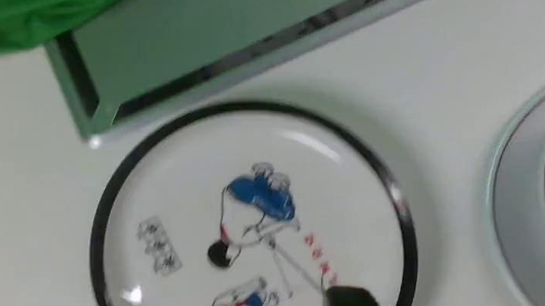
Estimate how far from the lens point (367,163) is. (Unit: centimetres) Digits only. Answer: 39.2
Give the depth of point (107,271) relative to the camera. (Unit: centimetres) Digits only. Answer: 40.3
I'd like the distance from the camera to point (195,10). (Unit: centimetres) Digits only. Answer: 44.6
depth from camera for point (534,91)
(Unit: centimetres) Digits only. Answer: 41.1
